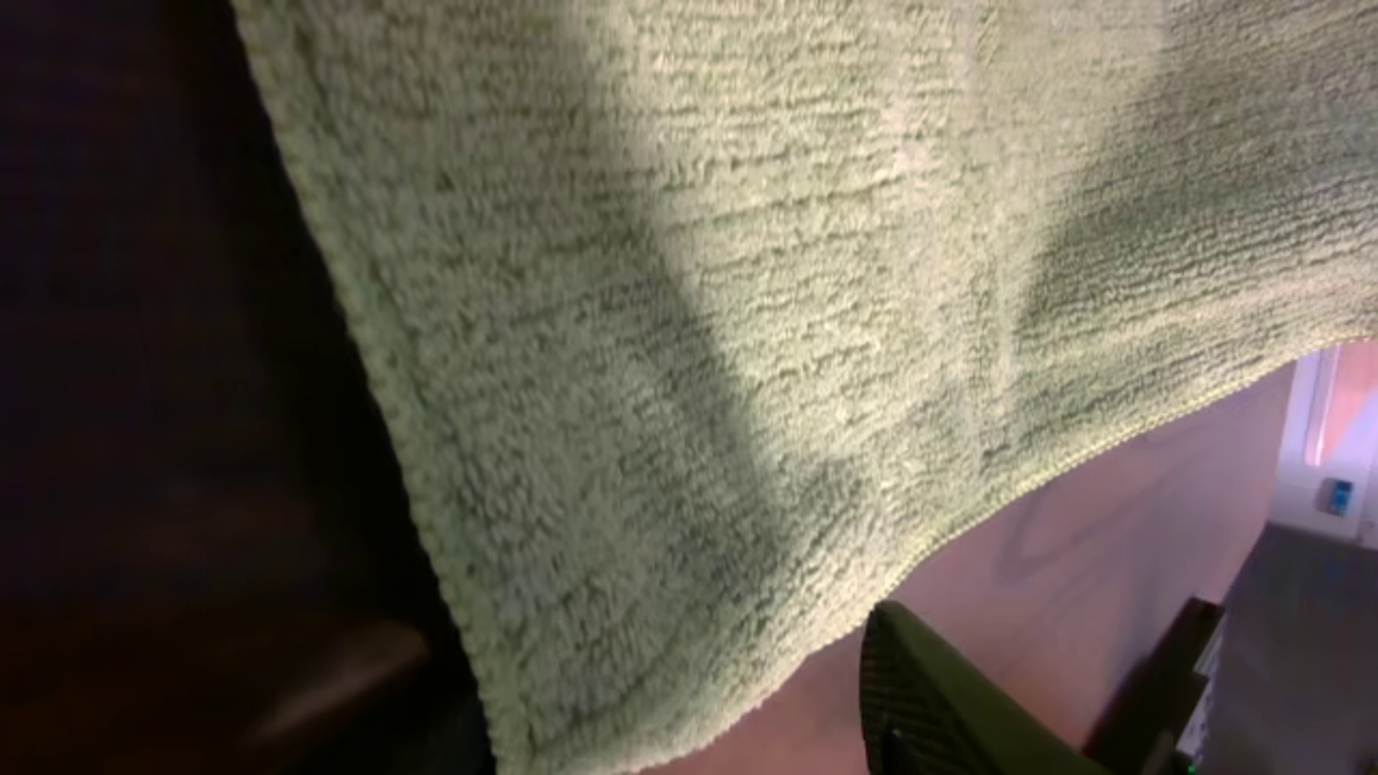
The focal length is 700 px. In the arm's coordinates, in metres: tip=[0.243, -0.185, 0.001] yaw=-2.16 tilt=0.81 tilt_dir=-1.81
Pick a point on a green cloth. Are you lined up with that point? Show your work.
Green cloth: at (791, 261)
Going straight down, the gripper lands at: (683, 634)
Error right in the picture: about 0.028 m
Error up in the picture: about 0.050 m
Picture right, in the arm's axes = (cos(yaw), sin(yaw)) = (cos(-2.16), sin(-2.16)) = (-0.556, -0.831)
Picture up, in the arm's axes = (-sin(yaw), cos(yaw)) = (0.831, -0.556)
Move = error right * picture right + error up * picture up = 0.028 * (-0.556, -0.831) + 0.050 * (0.831, -0.556) = (0.026, -0.051) m
Goal = tip + move = (0.243, -0.185) + (0.026, -0.051) = (0.269, -0.236) m
Length of the move = sqrt(0.026^2 + (-0.051)^2) = 0.057 m
Lined up (within 0.02 m)? 0.057 >= 0.02, so no
